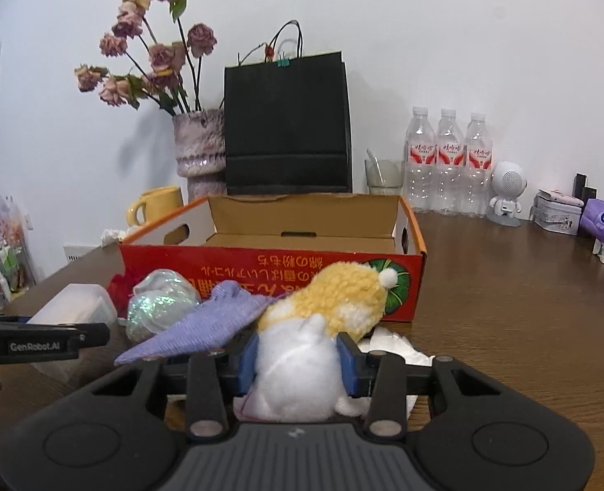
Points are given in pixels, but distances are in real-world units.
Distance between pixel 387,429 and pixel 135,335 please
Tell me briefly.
Approximately 24.3 cm.
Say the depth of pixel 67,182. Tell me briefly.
95.4 cm, roughly.
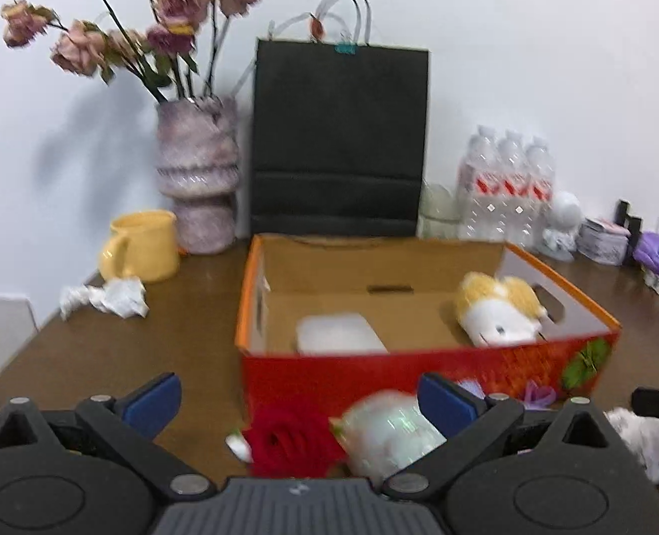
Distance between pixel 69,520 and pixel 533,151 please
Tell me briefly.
Approximately 77.6 cm.
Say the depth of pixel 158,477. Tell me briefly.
5.6 cm, roughly.
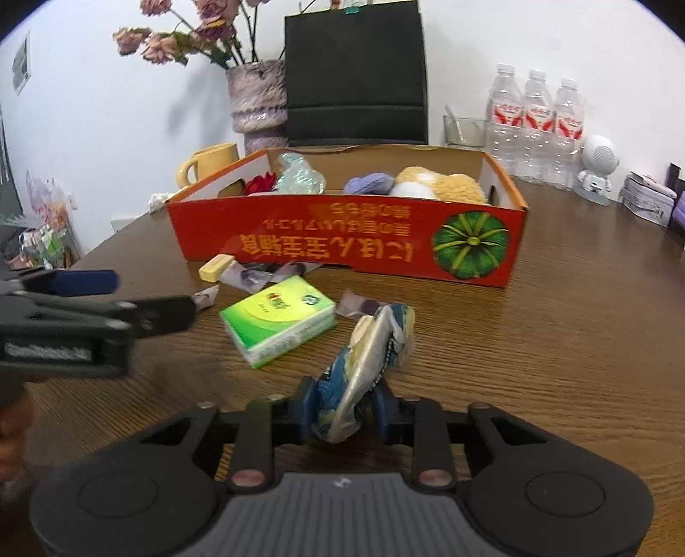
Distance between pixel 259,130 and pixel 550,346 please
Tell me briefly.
Approximately 61.1 cm.
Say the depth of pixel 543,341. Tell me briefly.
19.5 cm, roughly.
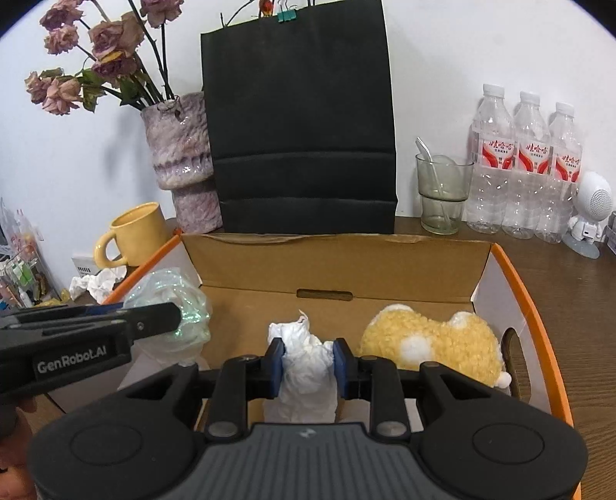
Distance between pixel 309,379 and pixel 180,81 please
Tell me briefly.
Approximately 57.6 cm.
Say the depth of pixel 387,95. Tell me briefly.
26.2 cm, roughly.
